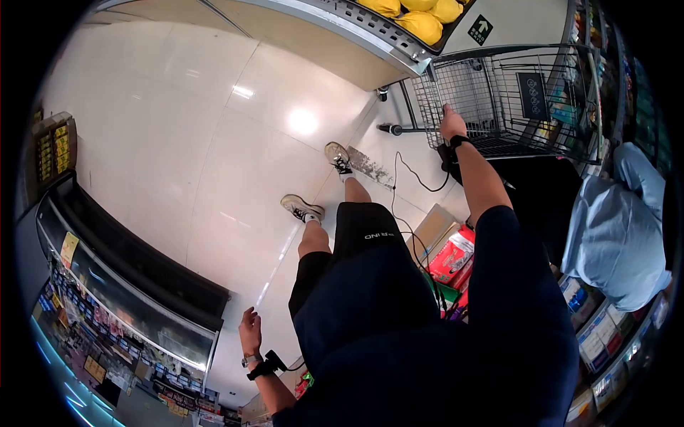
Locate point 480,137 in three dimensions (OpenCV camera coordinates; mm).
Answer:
(603, -388, 808)

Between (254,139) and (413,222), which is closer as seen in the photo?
(254,139)

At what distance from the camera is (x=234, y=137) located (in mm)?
1141

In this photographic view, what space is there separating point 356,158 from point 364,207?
0.658 metres

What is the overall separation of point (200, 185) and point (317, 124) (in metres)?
0.894

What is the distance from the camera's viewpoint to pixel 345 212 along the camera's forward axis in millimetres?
703

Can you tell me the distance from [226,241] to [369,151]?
122.2cm

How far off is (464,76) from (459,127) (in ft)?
1.600

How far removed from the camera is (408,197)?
1437mm

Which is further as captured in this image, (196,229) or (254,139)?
(196,229)

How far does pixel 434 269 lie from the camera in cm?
126.5

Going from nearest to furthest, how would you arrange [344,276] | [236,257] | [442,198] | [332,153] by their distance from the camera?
[344,276], [332,153], [442,198], [236,257]

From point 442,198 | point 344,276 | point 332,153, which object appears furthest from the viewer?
point 442,198

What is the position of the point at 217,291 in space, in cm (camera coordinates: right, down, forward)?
(-111.4, 58.3, 157.2)

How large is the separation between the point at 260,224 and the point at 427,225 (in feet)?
3.856

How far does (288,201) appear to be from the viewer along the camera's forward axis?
4.275 ft

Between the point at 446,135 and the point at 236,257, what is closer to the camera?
the point at 446,135

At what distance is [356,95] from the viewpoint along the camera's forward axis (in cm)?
106.0

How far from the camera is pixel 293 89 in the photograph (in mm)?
1053

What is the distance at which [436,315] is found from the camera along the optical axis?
1.342 feet

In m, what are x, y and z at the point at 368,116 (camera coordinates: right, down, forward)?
(0.119, -0.604, 1.133)

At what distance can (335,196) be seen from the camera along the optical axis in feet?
4.379

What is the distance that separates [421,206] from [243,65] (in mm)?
1466
